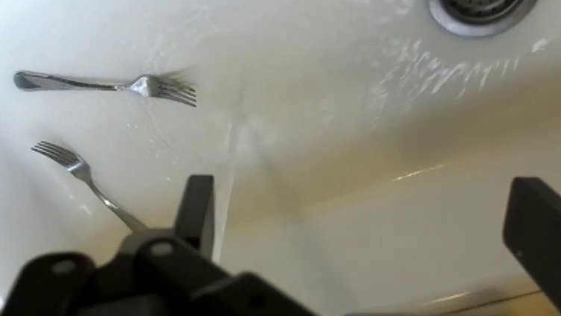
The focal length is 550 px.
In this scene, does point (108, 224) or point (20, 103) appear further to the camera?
point (108, 224)

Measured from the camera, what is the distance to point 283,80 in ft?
1.922

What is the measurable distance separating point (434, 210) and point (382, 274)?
0.302 ft

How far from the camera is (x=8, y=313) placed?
9.3cm

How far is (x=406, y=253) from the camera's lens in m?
0.585

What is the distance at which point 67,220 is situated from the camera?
2.248ft

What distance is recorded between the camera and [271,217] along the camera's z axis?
681 mm

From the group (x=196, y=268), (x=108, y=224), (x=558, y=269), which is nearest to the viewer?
(x=196, y=268)

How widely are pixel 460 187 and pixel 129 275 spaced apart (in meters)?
0.547

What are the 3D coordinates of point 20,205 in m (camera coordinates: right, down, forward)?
(-0.305, 0.055, 0.629)

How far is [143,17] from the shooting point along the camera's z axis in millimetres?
552

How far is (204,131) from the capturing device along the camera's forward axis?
622 millimetres

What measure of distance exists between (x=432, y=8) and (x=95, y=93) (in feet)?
1.211

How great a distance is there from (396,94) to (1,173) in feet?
1.490

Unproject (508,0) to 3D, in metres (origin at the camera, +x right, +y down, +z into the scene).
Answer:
(0.218, -0.151, 0.530)

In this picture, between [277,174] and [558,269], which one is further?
[277,174]

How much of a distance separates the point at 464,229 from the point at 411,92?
0.499 feet

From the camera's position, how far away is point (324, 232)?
646 mm

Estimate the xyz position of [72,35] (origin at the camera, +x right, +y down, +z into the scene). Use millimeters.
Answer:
(-220, -130, 564)

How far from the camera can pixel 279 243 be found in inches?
26.07

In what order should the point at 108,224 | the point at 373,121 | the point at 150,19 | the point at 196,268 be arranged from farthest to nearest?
the point at 108,224 → the point at 373,121 → the point at 150,19 → the point at 196,268

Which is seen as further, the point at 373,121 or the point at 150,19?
the point at 373,121

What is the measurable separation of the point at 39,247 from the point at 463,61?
52.1 centimetres
